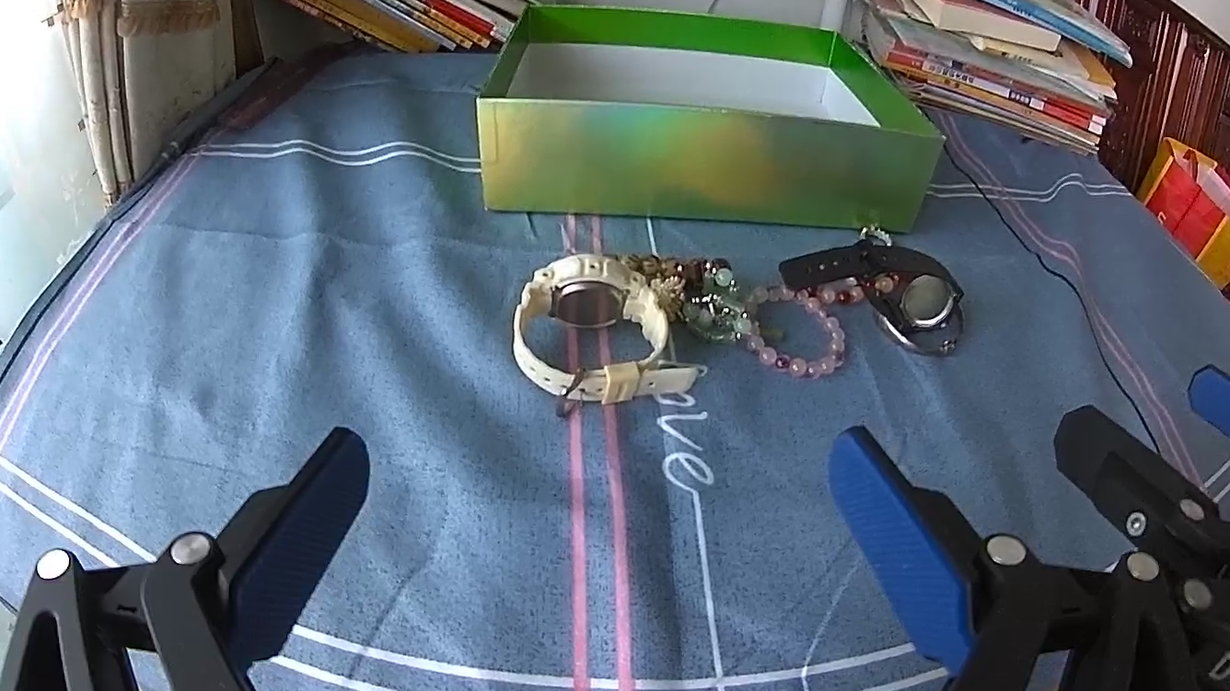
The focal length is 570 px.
Does the cream watch span more than 15 centimetres in width?
Options: No | Yes
=> No
which way does the blue cloth @ (634, 597) move in the image to get to the cream watch, up or down?
Options: down | up
=> up
On screen, is the cream watch positioned down or up compared with the box @ (604, 111)?
Options: up | down
=> down
From the camera's point of view, does the box @ (604, 111) need to move closer or farther to get to the blue cloth @ (634, 597)?
Options: farther | closer
=> closer
